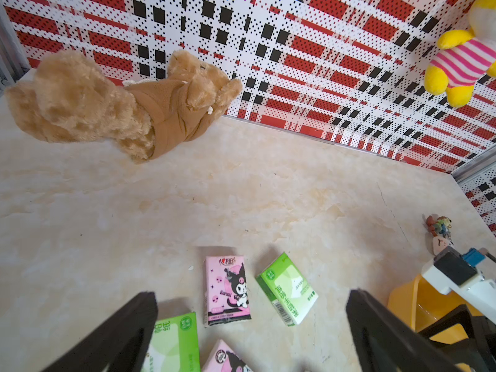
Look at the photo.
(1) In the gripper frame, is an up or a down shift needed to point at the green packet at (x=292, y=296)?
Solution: In the tool frame, pointing straight at the green packet at (x=292, y=296) requires the gripper to move down.
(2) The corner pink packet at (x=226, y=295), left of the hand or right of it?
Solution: Left for the corner pink packet at (x=226, y=295).
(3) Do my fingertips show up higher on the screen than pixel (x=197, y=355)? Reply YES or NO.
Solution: YES.
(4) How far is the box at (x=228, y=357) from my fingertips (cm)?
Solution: approx 17.7 cm
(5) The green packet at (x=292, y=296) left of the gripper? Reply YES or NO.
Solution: NO
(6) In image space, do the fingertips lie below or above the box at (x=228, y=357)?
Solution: The fingertips appear above the box at (x=228, y=357) in the photo.
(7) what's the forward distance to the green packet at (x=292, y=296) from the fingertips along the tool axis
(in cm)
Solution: 12.0 cm forward.
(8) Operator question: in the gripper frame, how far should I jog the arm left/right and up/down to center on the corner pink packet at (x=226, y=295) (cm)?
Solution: Move the gripper 2.9 cm left and 13.9 cm down.
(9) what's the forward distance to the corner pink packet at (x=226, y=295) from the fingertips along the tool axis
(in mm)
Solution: 105 mm from the fingertips.
